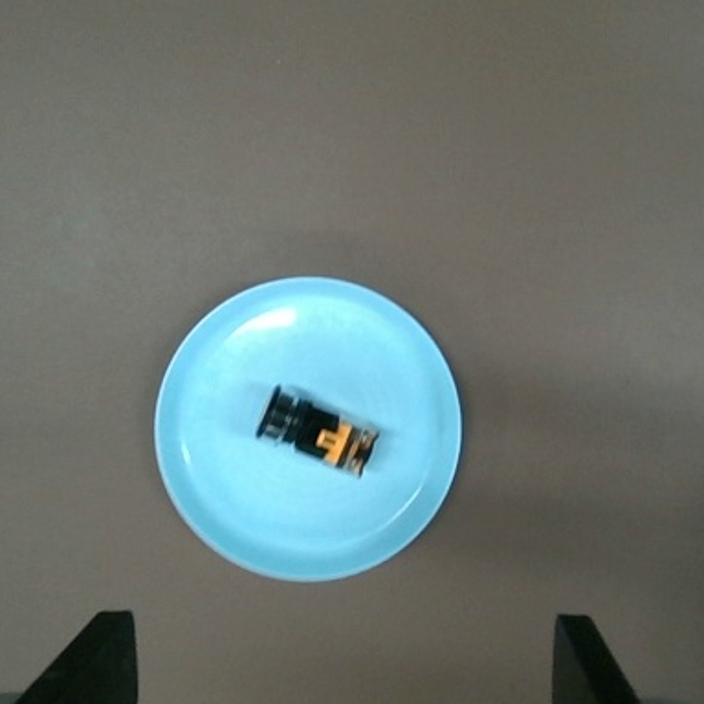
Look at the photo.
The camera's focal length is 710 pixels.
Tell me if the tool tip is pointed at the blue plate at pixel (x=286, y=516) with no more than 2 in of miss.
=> nope
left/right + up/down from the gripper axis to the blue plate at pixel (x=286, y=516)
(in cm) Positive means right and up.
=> -5.5, -4.6
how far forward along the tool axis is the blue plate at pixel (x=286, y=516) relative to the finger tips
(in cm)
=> 28.4
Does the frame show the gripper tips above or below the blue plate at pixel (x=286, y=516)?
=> below
